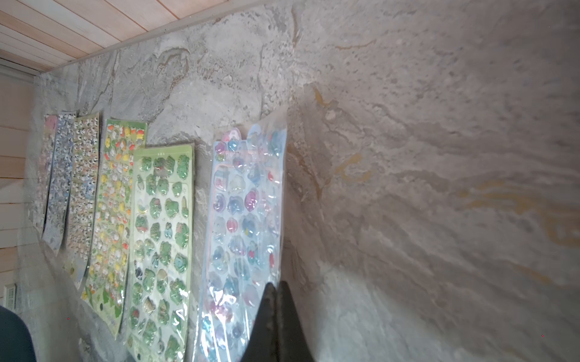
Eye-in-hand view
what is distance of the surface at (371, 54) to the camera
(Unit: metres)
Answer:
That's 0.103m.
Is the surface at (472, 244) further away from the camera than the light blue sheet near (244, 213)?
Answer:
no
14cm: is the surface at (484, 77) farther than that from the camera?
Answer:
no
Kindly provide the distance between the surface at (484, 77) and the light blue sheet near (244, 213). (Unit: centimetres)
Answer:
My estimate is 12.9cm.
